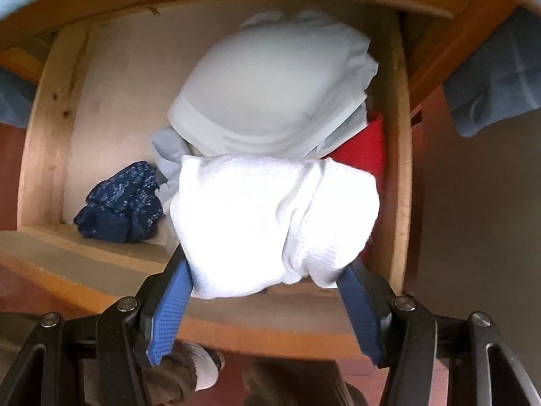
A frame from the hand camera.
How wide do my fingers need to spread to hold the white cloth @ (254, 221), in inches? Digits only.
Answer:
1.8
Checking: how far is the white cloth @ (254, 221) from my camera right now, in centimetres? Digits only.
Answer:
9.1
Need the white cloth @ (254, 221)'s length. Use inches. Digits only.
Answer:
2.6
